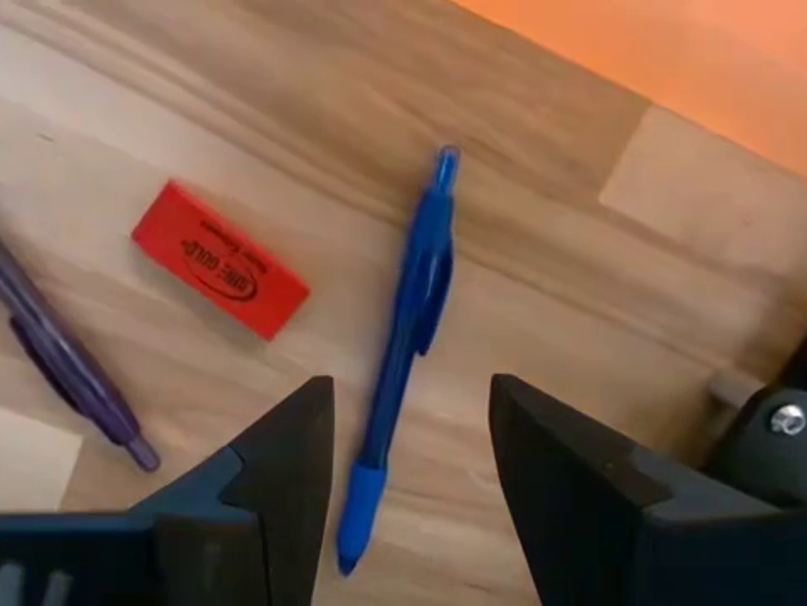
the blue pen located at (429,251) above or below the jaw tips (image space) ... above
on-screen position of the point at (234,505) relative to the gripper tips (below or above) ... below
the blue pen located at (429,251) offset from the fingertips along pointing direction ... 57 millimetres
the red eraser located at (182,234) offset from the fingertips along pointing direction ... 53 millimetres
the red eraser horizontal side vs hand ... left
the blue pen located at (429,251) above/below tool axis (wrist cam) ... up by 15 millimetres
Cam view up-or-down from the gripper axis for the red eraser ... up
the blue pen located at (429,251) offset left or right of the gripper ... right by 7 millimetres
